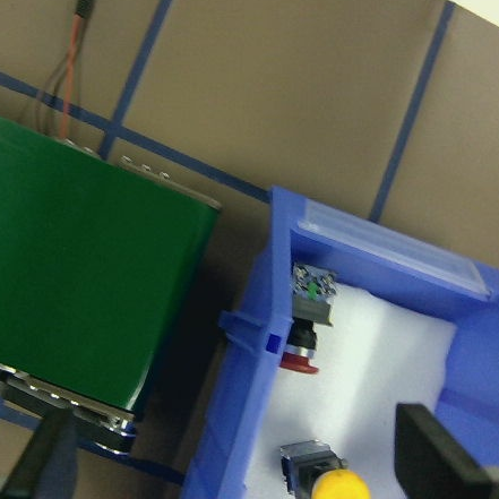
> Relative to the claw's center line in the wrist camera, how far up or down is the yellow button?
down: 4.9 inches
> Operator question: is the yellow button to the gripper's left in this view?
nope
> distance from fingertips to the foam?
about 11.2 inches
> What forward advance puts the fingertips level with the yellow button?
about 6.5 inches
